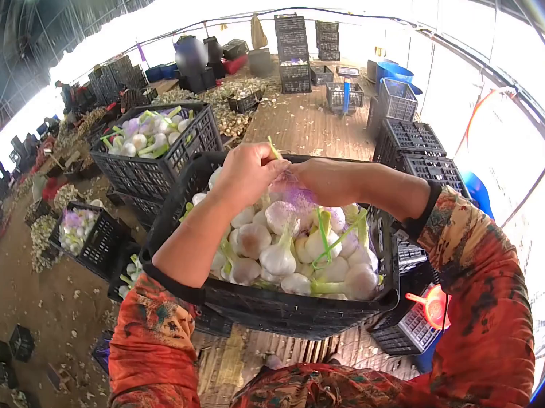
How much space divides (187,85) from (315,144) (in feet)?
11.098

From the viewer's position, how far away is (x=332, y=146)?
2315 mm

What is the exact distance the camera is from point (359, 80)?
376.4 cm

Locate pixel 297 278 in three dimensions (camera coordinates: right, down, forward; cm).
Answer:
(4.0, 11.7, 33.7)

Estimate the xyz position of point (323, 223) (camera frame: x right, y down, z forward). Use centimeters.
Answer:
(7.1, 2.7, 30.6)

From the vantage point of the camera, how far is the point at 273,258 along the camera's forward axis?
324mm

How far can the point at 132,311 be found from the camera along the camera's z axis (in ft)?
0.579

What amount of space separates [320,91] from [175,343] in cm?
370.8

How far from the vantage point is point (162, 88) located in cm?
443.3

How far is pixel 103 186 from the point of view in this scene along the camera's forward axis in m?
2.522

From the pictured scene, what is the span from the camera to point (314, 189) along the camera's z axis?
0.966 feet

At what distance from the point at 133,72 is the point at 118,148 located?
5.688 metres

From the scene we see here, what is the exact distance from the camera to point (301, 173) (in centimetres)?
30.1

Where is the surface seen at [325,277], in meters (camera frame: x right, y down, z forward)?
(0.088, 0.120, 0.344)

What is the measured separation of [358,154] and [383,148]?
1.236 meters

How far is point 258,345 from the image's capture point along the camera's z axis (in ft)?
4.024
